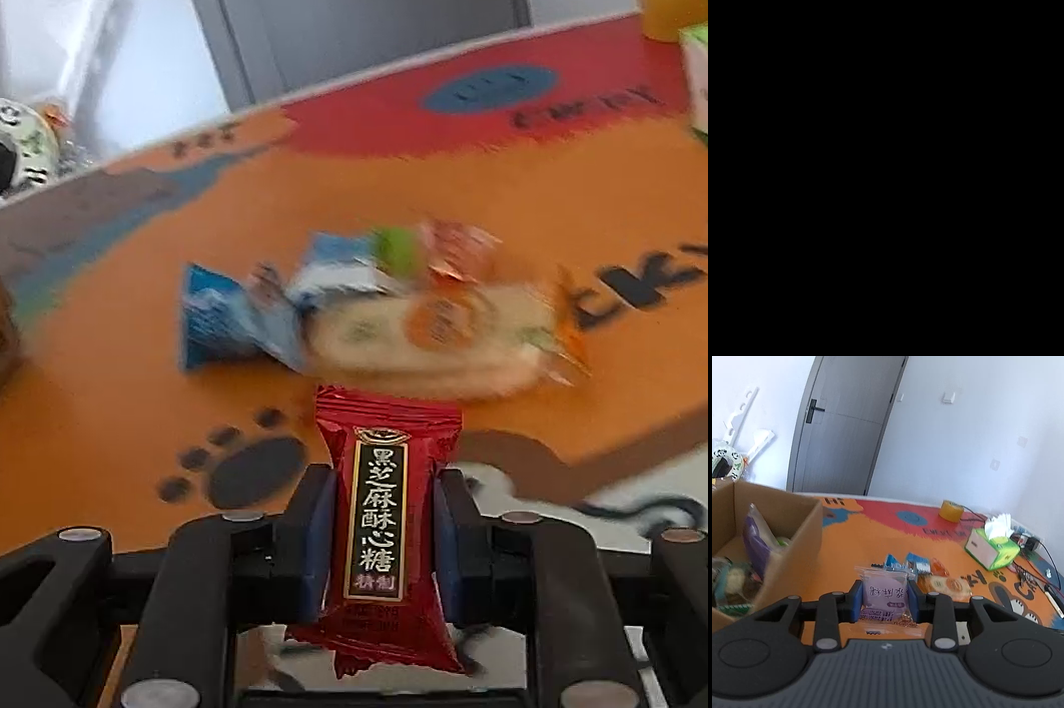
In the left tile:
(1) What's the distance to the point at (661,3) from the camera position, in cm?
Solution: 47.1
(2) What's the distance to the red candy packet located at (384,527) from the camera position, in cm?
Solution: 12.2
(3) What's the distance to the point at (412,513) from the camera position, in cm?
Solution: 12.3
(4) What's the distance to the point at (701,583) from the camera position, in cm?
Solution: 7.7
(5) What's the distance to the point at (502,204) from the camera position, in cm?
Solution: 34.7
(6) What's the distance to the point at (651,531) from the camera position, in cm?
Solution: 18.7
